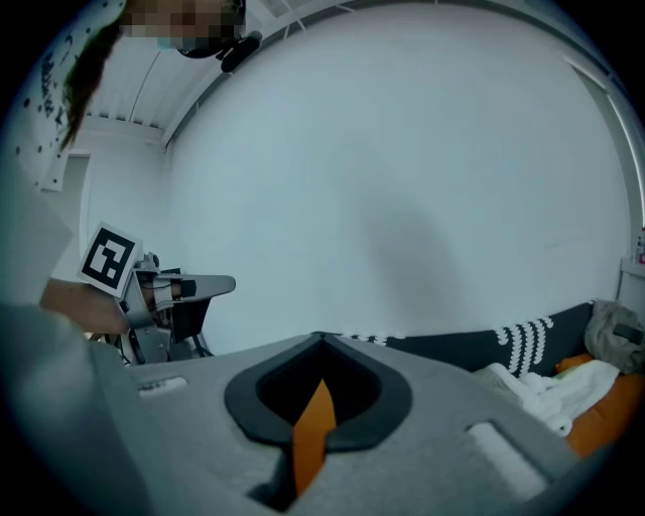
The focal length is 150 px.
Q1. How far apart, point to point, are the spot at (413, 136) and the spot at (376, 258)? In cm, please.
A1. 44.2 centimetres

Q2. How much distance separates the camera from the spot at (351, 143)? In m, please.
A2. 0.469 metres

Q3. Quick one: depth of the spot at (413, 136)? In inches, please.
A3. 15.1 inches

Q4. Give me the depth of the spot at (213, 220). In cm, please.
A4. 82.3 centimetres

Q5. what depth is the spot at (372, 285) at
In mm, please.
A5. 510 millimetres

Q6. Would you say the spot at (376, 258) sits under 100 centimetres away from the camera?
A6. yep

